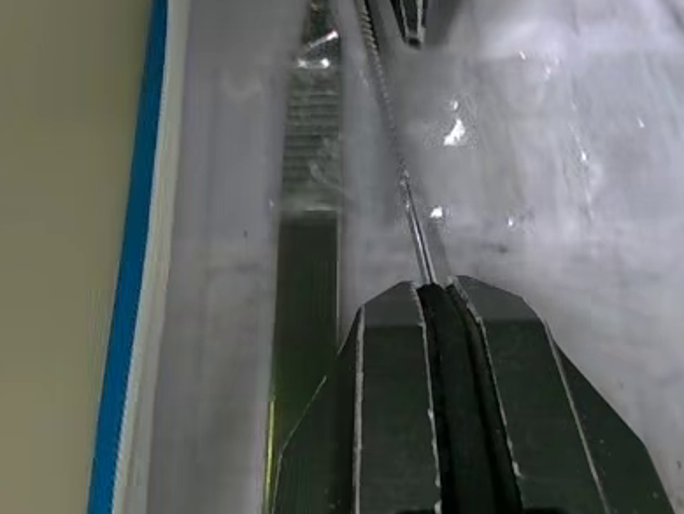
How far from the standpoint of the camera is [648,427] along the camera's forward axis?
103 mm

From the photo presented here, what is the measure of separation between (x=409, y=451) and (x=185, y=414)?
54 millimetres

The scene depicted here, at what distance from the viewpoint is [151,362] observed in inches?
4.28

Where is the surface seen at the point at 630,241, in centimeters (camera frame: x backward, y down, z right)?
(-11.7, -0.3, 5.0)

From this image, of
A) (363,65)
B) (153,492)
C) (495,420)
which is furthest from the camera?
(363,65)

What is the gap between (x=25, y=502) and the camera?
105mm

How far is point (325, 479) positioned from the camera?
0.199 ft

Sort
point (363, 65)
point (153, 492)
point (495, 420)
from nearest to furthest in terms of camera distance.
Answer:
point (495, 420), point (153, 492), point (363, 65)

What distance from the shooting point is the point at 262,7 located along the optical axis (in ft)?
0.439

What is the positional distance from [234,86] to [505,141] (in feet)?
0.167

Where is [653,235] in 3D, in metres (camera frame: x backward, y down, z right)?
(-0.118, -0.004, 0.055)

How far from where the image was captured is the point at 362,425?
63 millimetres

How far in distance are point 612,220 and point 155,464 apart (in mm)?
85

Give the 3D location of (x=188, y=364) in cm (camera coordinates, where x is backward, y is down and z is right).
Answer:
(-10.8, 1.7, -2.4)

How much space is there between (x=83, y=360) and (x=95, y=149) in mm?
40

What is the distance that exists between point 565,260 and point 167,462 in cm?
7.2

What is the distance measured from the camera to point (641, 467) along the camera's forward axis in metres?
0.061

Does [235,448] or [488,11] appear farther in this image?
[488,11]

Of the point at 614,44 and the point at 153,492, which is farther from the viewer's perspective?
the point at 614,44

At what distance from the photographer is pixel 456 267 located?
11.4 cm

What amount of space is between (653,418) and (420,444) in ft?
0.195

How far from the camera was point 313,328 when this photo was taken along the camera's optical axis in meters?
0.109

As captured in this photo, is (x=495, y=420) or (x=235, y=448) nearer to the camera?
(x=495, y=420)
